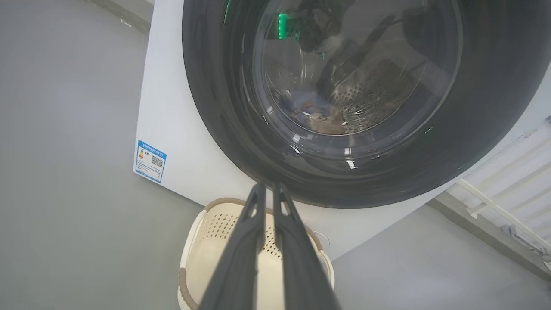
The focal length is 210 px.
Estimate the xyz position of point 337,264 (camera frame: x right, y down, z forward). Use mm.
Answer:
(194, 349, 635)

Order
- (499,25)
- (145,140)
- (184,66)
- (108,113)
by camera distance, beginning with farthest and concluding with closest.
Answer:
(108,113) > (145,140) > (184,66) > (499,25)

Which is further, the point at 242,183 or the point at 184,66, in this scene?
the point at 242,183

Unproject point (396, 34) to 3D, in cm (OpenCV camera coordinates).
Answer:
(16.8, -15.9, 28.1)

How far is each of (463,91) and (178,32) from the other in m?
0.414

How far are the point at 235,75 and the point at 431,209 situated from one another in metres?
1.457

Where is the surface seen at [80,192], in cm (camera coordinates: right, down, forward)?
(-41.8, 9.2, 43.9)

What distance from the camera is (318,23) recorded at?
0.293 metres

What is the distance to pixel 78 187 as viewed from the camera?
444 millimetres

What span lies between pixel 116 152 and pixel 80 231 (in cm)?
22.1

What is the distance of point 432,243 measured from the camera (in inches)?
38.91

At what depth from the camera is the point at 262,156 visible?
1.244 feet

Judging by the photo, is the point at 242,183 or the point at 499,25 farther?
the point at 242,183

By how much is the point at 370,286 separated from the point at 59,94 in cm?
108.9

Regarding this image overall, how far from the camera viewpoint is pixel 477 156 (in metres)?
0.305

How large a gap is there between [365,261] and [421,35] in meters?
0.694

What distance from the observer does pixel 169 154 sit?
454 mm

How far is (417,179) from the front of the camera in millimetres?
343

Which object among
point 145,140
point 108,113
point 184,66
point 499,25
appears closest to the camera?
point 499,25

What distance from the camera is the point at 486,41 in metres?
0.239

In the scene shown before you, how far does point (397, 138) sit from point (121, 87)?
855 mm

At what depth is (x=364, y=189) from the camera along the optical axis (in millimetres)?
369

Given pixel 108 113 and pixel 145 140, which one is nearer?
pixel 145 140
